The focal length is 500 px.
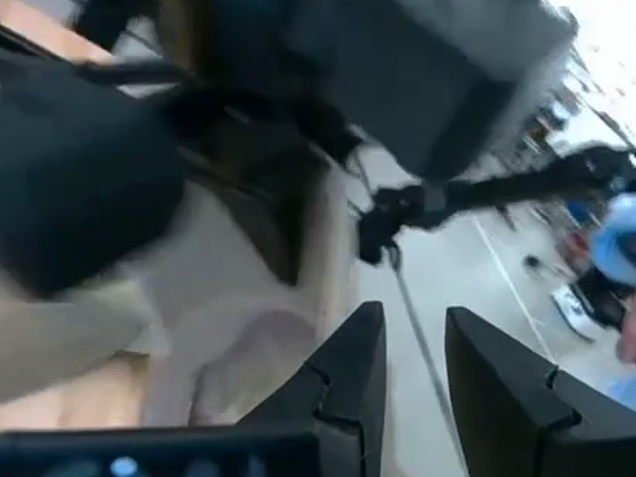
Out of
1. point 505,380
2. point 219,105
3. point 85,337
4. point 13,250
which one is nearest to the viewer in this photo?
point 505,380

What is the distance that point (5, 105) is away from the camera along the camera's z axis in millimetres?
122

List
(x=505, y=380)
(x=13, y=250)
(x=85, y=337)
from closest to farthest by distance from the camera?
(x=505, y=380) < (x=13, y=250) < (x=85, y=337)

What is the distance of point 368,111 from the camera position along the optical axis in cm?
12.7

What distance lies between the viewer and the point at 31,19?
0.577m

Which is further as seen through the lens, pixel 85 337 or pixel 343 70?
pixel 85 337

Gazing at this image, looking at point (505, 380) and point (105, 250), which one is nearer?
point (505, 380)

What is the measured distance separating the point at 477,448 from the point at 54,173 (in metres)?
0.095

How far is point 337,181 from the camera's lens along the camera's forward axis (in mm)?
173

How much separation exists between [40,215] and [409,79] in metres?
0.083

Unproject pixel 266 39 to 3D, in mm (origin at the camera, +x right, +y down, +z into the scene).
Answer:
(-13, -52, 133)

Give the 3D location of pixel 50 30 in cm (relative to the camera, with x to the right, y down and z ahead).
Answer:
(-29.5, -23.1, 58.8)

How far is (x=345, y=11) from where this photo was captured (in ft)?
0.395

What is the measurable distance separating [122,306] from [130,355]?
0.066 meters

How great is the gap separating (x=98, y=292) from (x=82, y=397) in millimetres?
77

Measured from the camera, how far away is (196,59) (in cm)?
14.3

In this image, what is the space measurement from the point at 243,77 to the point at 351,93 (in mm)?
34

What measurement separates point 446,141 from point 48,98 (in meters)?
0.095

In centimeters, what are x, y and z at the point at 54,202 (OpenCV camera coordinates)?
(-5.1, -0.7, 10.4)

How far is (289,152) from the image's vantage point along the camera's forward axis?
15.7 centimetres

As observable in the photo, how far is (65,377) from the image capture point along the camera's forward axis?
0.379 metres

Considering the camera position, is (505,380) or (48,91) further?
(48,91)

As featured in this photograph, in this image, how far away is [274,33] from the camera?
131 mm
